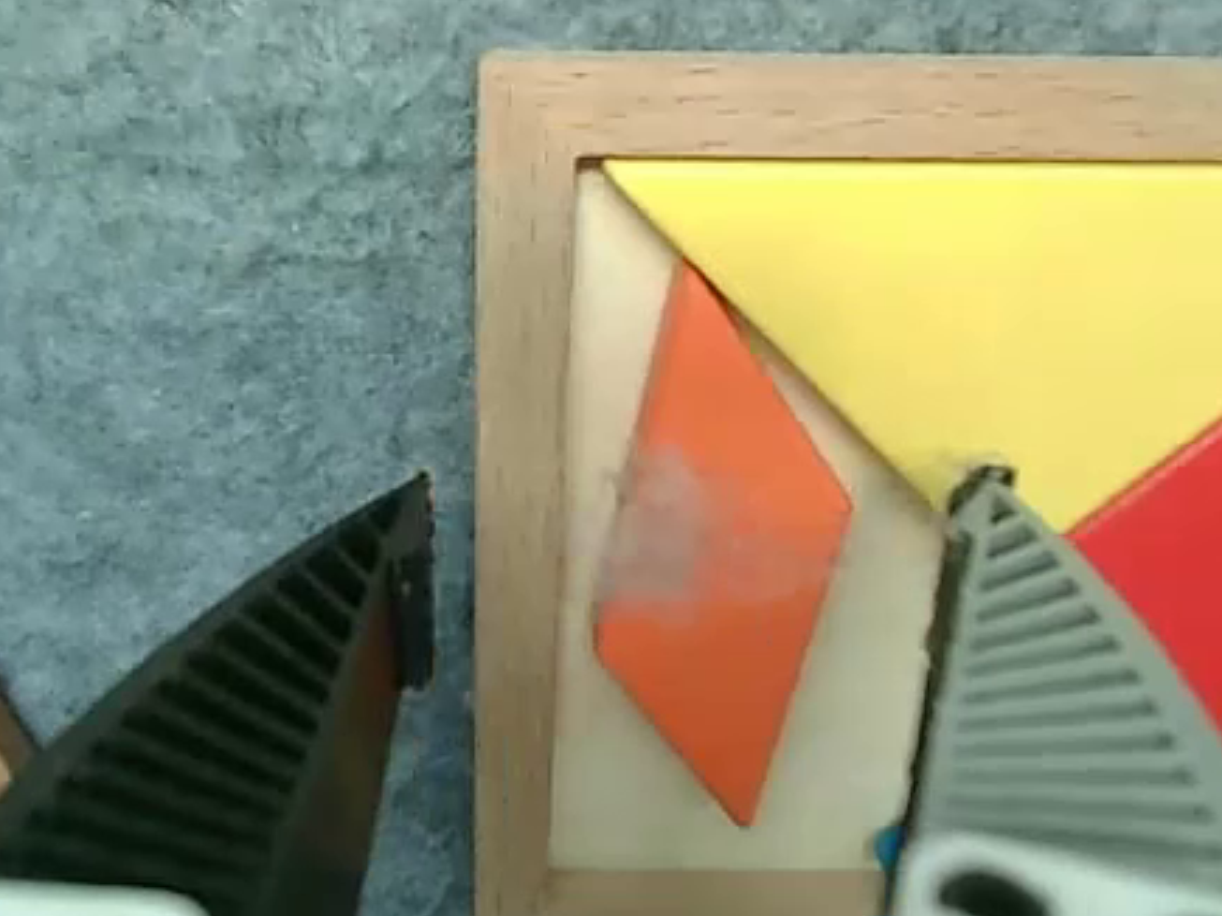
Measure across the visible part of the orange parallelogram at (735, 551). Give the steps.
Actual size ~ 2.5 cm
Opposite edges: (617, 521), (829, 575)
Size in the image = sqrt((829 - 617)**2 + (575 - 521)**2) = 219 px
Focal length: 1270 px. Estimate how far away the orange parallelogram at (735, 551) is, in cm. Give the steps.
Distance from the camera = focal length * actual size / size in the image = 1270 * 2.5 / 219 = 14.5 cm
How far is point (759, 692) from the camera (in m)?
0.155
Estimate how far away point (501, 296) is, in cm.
13.8
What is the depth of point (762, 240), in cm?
13.4
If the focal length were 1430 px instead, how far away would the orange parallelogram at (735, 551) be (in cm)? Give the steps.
Distance from the camera = focal length * actual size / size in the image = 1430 * 2.5 / 219 = 16.3 cm
